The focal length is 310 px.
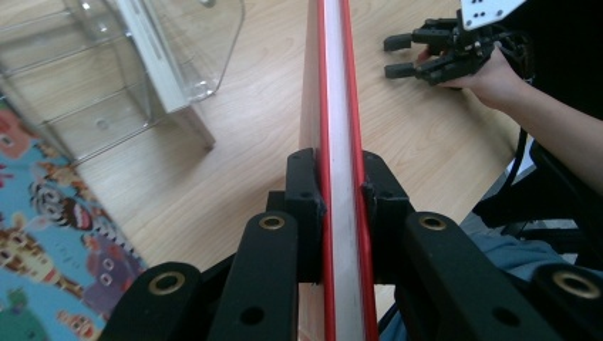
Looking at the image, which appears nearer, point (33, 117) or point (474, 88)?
point (33, 117)

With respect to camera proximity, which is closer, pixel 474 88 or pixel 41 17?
pixel 41 17

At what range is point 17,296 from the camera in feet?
0.504

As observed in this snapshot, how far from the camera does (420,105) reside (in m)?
0.476

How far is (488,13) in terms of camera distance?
0.349 meters

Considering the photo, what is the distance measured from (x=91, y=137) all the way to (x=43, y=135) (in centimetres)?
3.6

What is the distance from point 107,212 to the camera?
28.6 cm

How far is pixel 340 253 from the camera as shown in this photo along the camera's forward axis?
3.06 inches

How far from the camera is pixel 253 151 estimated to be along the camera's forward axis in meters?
0.355

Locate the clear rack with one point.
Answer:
(107,70)

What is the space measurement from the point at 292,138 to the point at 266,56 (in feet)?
0.366

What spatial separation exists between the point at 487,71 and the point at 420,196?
0.640ft

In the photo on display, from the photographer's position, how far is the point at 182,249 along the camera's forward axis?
30.3cm

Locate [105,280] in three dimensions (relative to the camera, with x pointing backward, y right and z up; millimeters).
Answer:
(-221, -141, -79)

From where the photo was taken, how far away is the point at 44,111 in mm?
285

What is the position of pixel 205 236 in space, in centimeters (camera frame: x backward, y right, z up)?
(-31.4, -9.8, -6.7)

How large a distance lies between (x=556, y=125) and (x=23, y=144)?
1.913ft

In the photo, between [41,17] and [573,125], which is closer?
[41,17]
